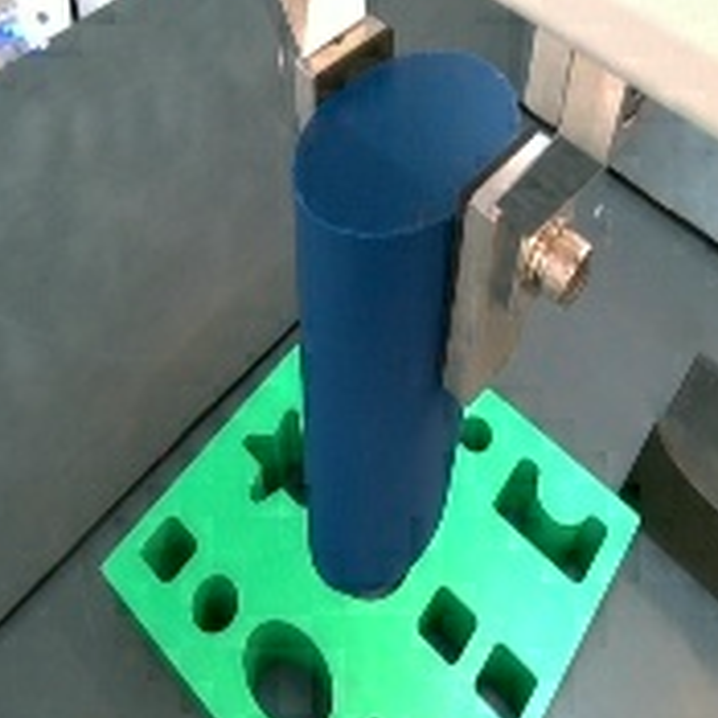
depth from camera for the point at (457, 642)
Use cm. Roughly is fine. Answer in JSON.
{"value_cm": 39}
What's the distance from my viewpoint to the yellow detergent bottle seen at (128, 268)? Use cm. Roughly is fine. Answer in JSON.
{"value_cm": null}
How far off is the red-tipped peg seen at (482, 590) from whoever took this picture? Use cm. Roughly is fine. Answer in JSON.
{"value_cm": null}
